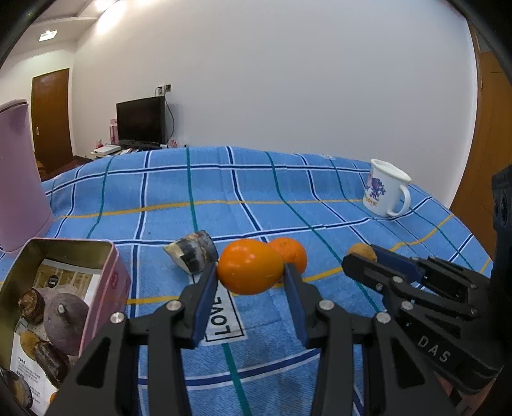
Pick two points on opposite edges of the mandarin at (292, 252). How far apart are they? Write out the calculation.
Actual size: about 4.2 cm
Opposite edges: (278, 237), (306, 267)
Size in pixels = sqrt((306 - 278)^2 + (267 - 237)^2) = 41 px
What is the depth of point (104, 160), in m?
0.29
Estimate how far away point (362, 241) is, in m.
0.26
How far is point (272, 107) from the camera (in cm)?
118.2
